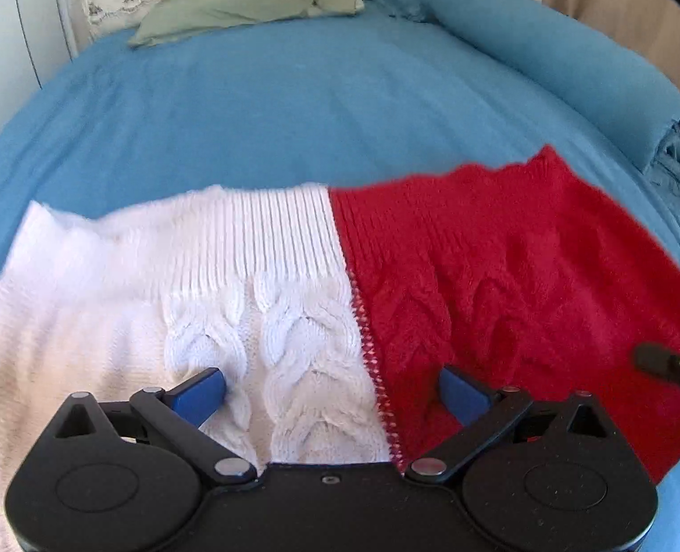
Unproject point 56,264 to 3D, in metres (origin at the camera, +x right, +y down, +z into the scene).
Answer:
(-0.204, -0.013, 0.175)

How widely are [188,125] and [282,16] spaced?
0.67m

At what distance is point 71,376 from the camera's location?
133 mm

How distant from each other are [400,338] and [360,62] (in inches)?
19.08

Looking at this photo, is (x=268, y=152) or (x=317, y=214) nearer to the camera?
(x=317, y=214)

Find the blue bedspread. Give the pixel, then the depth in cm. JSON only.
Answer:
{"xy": [268, 106], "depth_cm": 34.6}

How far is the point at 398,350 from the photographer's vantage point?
0.16 meters

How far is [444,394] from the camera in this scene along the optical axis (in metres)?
0.13

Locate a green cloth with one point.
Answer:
(245, 10)

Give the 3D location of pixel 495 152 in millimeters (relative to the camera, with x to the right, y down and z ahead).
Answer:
(168, -136, 314)

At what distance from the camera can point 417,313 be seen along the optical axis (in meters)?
0.17

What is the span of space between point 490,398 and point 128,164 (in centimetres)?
35.8

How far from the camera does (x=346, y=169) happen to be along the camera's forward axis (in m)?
0.28

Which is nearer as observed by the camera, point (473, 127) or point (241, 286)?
point (241, 286)

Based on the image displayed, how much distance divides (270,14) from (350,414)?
3.219ft

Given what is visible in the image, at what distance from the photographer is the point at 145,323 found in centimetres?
15.7

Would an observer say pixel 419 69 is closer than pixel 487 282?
No

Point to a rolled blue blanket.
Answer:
(579, 71)

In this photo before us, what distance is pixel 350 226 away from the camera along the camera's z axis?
20.3cm

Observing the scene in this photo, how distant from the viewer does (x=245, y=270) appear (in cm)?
18.0
